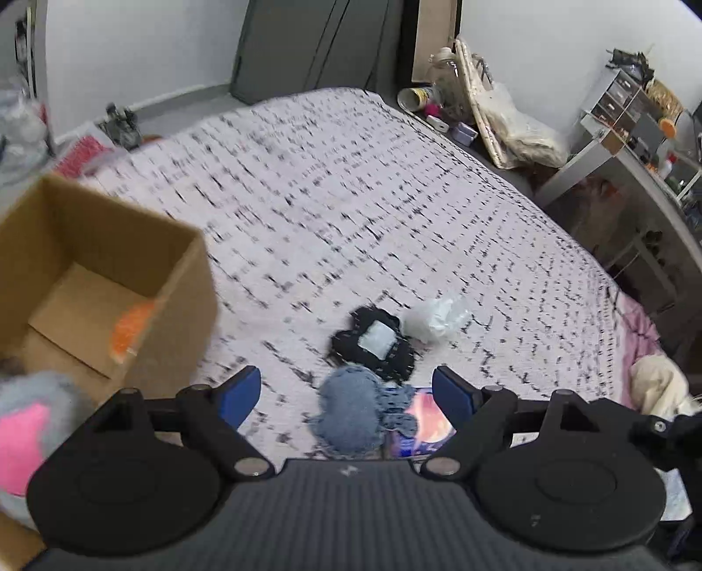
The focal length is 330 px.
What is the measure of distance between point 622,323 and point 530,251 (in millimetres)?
242

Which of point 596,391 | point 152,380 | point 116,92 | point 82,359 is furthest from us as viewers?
point 116,92

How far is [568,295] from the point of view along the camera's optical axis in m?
0.375

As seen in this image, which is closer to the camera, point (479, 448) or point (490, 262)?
point (479, 448)

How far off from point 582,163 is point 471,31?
58.4 centimetres

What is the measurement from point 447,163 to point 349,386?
1.372ft

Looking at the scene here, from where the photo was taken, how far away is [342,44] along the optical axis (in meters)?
0.930

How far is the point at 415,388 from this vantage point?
21.4 cm

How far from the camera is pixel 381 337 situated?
228 mm

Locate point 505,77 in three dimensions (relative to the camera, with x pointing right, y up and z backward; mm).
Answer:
(469, 641, -733)

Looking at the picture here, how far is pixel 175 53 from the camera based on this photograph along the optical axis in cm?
88.3

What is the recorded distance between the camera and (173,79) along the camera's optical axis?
0.981 m

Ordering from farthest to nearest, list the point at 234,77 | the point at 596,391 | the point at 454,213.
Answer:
the point at 234,77 → the point at 454,213 → the point at 596,391

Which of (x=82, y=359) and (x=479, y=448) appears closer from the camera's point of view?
(x=479, y=448)

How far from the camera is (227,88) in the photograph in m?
1.254

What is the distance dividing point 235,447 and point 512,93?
1064mm

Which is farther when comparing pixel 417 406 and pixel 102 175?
pixel 102 175

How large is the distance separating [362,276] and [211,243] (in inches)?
5.23

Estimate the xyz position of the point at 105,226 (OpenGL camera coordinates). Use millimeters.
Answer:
(-150, 41, -158)

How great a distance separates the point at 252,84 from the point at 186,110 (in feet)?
1.063

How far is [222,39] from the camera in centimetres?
101.2

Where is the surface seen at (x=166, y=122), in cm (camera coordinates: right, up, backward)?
(-72.6, 68.4, -103.3)

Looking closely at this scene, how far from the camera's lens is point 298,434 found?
0.195 metres
